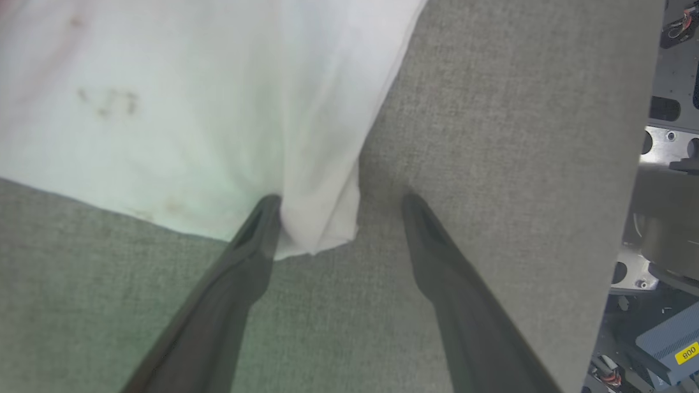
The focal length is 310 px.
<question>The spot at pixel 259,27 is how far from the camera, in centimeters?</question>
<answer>8.7 centimeters</answer>
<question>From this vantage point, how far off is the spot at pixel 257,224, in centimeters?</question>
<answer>9.0 centimeters</answer>
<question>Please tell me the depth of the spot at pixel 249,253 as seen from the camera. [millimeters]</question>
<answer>80 millimeters</answer>
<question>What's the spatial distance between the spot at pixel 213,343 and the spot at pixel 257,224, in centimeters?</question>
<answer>3.4 centimeters</answer>
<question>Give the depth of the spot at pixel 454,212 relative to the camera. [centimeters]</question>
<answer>11.2 centimeters</answer>
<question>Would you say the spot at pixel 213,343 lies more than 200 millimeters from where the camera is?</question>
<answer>nope</answer>
